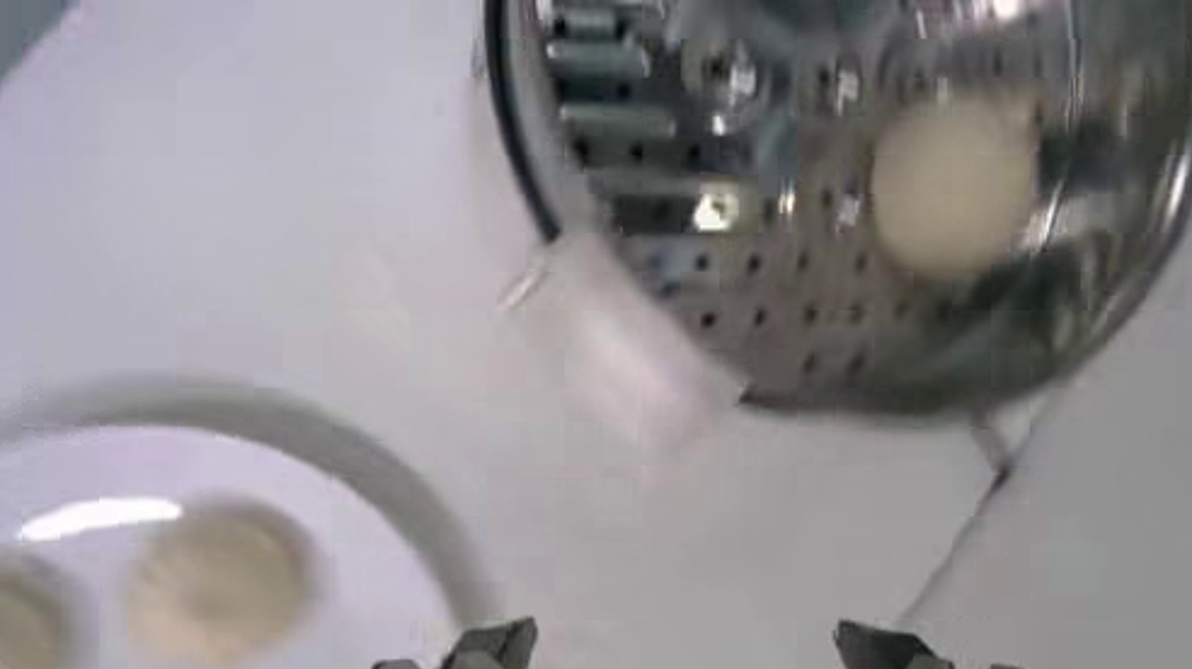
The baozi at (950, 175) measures 6.9 cm across.
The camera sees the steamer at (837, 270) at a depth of 35.5 cm.
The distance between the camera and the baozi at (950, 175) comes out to 33.2 cm.
